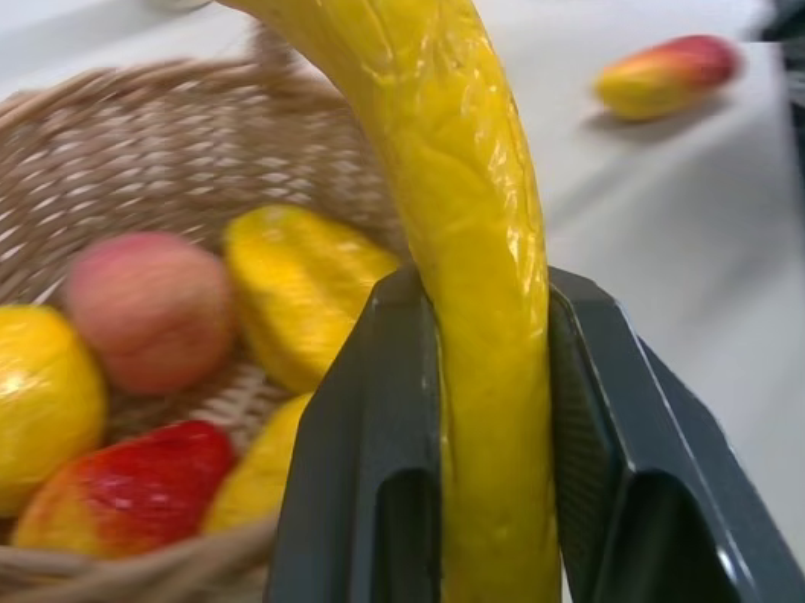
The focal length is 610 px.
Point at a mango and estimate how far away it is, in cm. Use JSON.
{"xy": [145, 294], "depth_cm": 21.5}
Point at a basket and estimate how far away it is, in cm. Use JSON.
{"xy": [176, 146], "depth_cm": 25.1}
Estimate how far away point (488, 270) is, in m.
0.07
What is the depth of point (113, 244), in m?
0.23
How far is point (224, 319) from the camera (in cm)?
23.4
